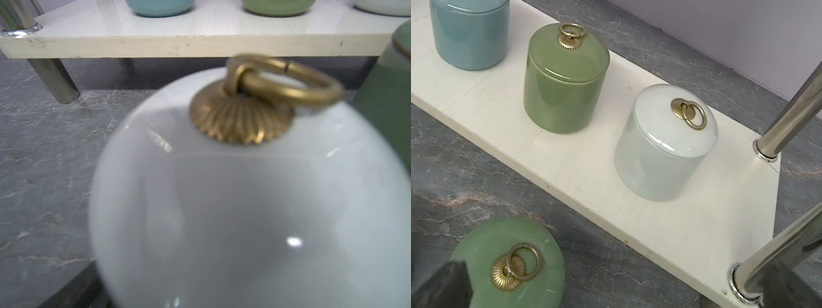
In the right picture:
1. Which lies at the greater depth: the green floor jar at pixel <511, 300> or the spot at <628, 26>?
The spot at <628, 26>
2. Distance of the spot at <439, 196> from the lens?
Approx. 34.9 cm
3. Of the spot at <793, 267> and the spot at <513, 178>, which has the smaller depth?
The spot at <793, 267>
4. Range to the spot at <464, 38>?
Approx. 31.8 cm
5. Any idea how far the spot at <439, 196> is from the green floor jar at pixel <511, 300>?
Approx. 16.5 cm
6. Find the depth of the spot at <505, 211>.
Approx. 36.0 cm
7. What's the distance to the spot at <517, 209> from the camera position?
Approx. 36.4 cm
